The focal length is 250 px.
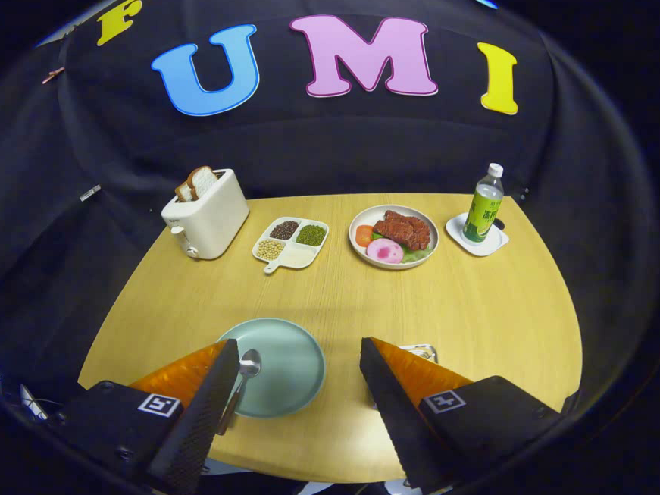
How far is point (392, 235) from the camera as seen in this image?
1.798ft

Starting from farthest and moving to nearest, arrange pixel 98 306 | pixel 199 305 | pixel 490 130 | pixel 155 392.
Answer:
pixel 98 306
pixel 490 130
pixel 199 305
pixel 155 392

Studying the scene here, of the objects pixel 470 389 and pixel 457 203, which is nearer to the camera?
pixel 470 389

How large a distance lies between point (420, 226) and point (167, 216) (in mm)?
590

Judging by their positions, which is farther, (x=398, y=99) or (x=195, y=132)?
(x=195, y=132)

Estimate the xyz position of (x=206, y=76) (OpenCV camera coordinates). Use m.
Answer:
(-0.310, -0.532, 0.445)

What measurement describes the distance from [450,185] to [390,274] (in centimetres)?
48.6

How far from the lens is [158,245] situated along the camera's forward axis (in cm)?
64.9

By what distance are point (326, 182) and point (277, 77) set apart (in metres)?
0.40

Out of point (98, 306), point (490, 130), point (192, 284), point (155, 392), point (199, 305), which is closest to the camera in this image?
point (155, 392)

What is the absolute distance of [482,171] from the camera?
698mm

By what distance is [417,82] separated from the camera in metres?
0.48

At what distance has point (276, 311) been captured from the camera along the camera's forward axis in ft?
1.49

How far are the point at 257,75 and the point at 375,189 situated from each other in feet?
1.75

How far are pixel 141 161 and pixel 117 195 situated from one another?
0.751ft

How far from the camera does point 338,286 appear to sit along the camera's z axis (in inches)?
19.25

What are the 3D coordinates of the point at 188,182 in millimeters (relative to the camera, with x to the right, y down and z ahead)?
(-340, -184, 514)

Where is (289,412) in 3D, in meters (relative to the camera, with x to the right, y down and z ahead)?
(-0.050, 0.281, 0.286)

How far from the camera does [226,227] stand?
0.59 metres

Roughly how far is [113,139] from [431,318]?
3.720 feet

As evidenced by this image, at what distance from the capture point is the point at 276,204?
0.74 meters

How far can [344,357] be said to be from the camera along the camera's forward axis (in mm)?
375

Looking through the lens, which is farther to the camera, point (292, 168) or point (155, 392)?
point (292, 168)
